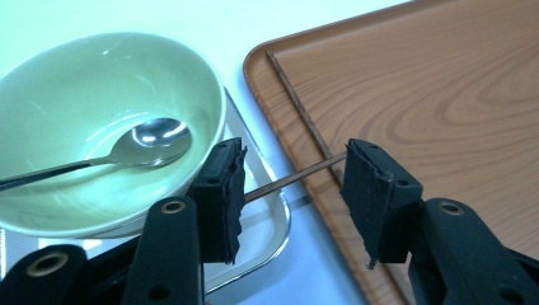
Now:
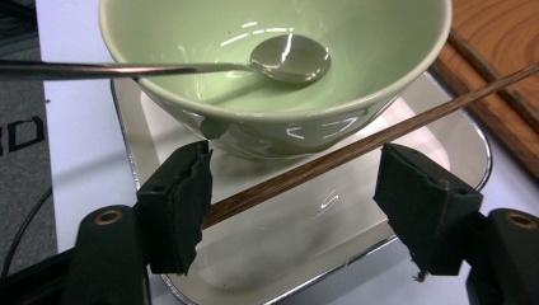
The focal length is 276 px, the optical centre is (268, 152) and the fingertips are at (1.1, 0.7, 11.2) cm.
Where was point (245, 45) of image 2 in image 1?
[111, 135]
